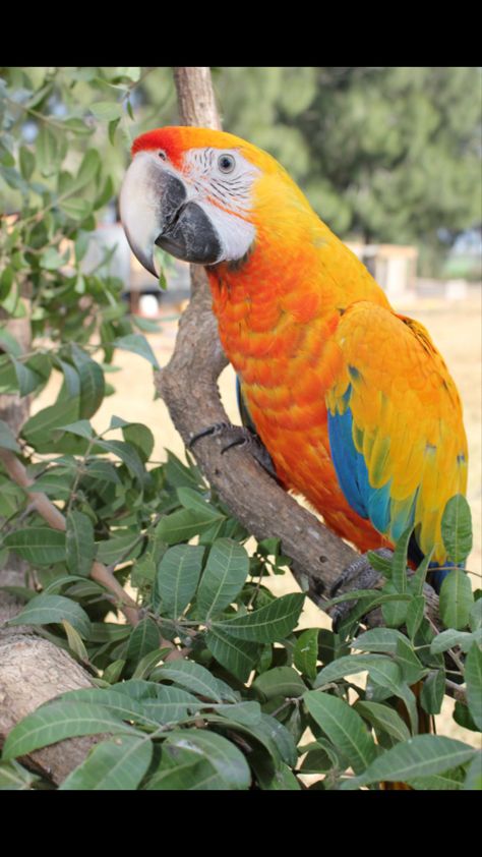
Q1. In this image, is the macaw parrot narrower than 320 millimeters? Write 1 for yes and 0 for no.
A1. 1

